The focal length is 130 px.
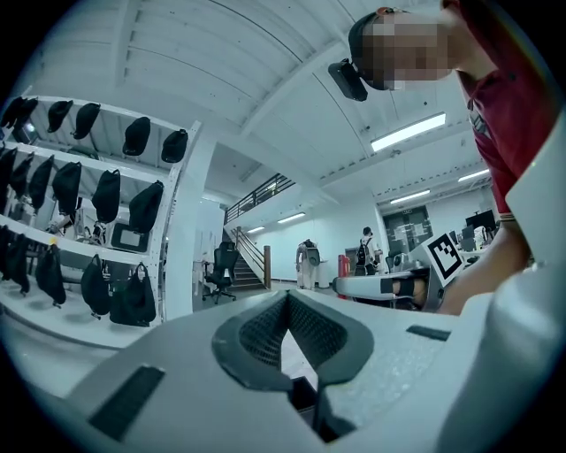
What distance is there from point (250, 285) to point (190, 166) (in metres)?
3.21

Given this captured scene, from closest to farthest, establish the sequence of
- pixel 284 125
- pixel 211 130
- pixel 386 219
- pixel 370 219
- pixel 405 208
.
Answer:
1. pixel 211 130
2. pixel 284 125
3. pixel 370 219
4. pixel 405 208
5. pixel 386 219

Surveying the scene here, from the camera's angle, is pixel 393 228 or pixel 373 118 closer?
pixel 373 118

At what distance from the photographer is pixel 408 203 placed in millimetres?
3859

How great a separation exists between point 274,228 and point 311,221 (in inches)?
63.70

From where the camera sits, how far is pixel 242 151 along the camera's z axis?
184.4 centimetres

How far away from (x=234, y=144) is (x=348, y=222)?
132.00 inches

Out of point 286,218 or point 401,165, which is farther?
point 286,218

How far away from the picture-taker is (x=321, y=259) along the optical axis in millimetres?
3872

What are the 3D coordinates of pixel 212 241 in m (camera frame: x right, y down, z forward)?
(-1.872, 0.414, 3.254)

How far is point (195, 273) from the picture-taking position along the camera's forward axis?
2669 millimetres

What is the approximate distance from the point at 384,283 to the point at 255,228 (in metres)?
5.42

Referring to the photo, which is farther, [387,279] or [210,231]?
[210,231]

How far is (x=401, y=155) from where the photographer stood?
80.31 inches

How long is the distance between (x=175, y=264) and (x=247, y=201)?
199.96 inches

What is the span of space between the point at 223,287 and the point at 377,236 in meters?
3.77

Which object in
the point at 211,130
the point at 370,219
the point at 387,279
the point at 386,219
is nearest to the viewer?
the point at 387,279

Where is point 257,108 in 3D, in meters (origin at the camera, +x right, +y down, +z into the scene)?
(-0.332, -1.488, 1.358)

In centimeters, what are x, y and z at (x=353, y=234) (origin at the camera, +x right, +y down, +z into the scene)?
(190.8, 26.2, 342.7)

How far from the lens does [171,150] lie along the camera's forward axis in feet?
1.86

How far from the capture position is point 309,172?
280.2 centimetres

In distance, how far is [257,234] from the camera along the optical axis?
5.79m

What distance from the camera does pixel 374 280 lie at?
141mm
